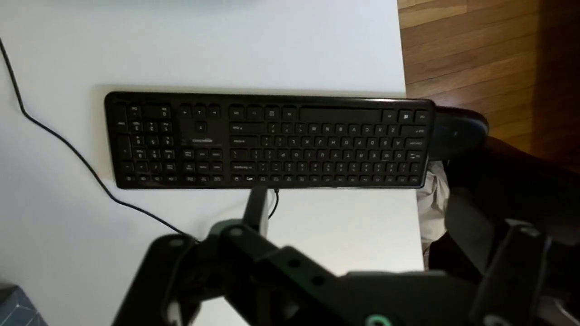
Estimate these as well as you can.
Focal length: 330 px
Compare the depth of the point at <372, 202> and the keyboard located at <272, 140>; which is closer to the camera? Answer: The keyboard located at <272, 140>.
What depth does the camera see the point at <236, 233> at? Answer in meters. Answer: Around 0.114 meters.
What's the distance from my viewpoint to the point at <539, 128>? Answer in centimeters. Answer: Around 145.1 centimeters.
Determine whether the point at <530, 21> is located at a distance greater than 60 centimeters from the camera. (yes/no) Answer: Yes.
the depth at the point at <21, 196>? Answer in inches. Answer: Around 19.2 inches.
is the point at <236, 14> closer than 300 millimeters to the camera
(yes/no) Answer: No.
